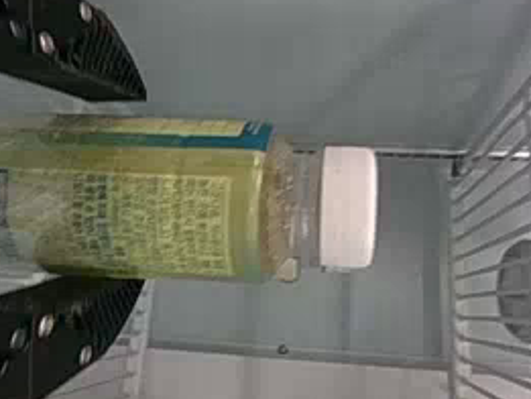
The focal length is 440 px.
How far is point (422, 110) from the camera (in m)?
0.337
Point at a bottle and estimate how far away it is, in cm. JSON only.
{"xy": [121, 198], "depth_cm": 12.8}
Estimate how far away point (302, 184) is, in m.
0.136
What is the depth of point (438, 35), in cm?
24.6
